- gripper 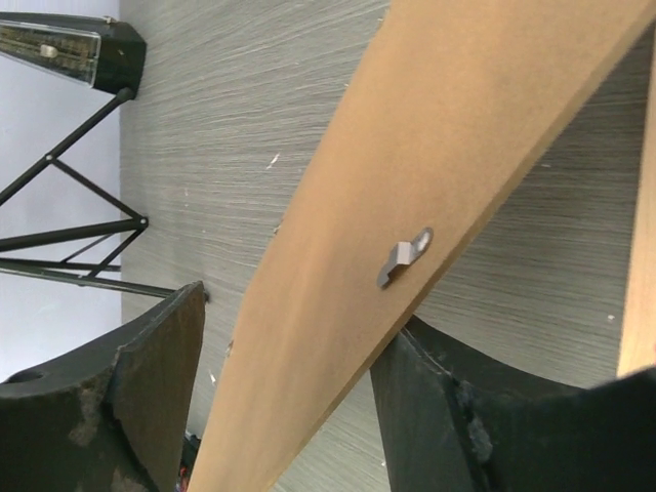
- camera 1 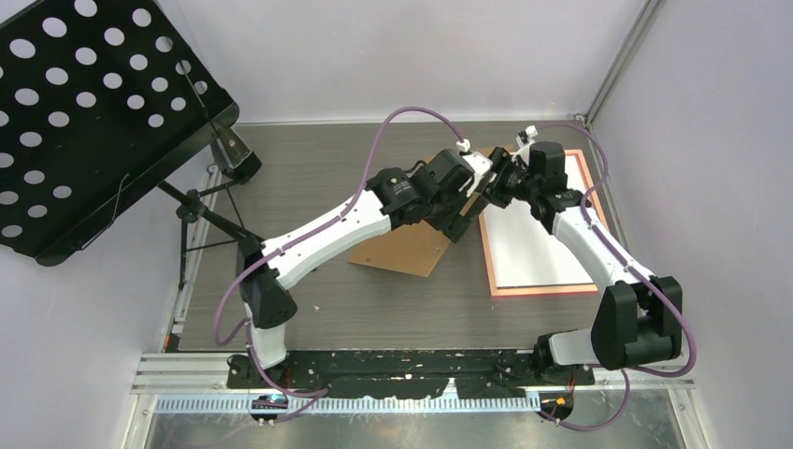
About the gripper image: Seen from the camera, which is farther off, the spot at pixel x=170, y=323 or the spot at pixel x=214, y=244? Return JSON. {"estimate": "spot at pixel x=214, y=244"}
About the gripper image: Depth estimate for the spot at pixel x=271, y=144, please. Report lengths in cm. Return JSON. {"estimate_cm": 45}
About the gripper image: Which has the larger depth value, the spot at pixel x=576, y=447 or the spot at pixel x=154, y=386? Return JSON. {"estimate": "spot at pixel x=154, y=386"}
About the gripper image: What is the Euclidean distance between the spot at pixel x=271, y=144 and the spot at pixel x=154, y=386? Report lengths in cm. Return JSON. {"estimate_cm": 38}
